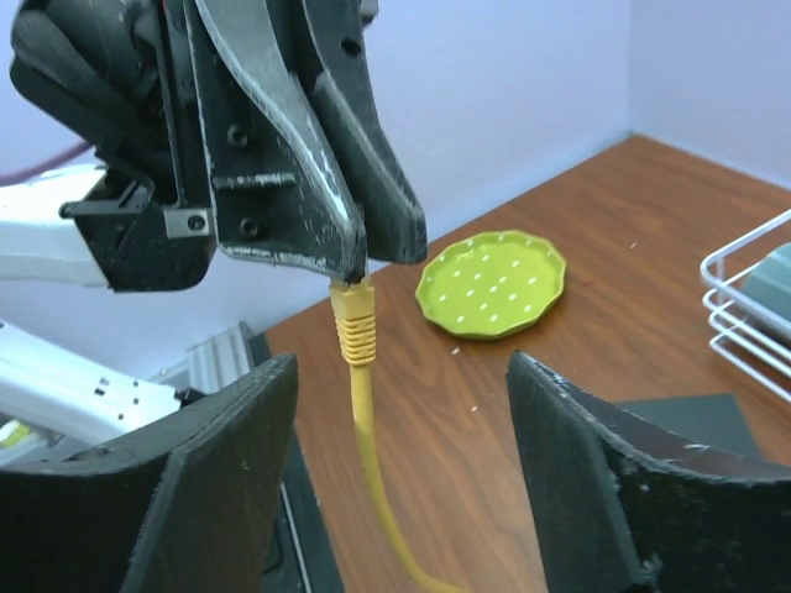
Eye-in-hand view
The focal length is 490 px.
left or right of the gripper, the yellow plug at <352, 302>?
left
